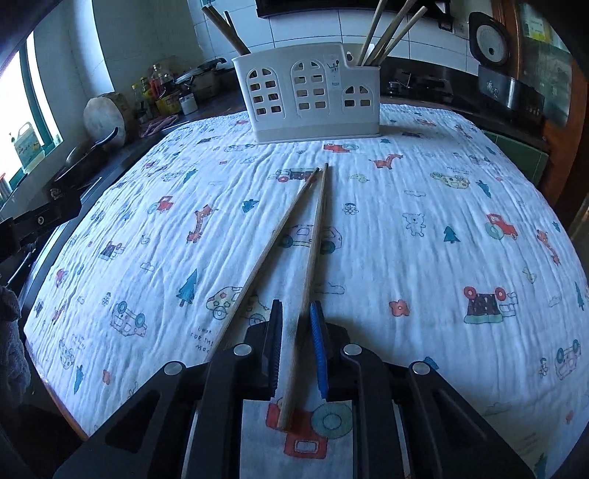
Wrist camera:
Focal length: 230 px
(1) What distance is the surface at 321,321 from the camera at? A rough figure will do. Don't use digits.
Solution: ten centimetres
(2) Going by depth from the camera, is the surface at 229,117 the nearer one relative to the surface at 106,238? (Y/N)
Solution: N
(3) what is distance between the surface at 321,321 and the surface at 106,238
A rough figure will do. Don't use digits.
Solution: thirty-one centimetres
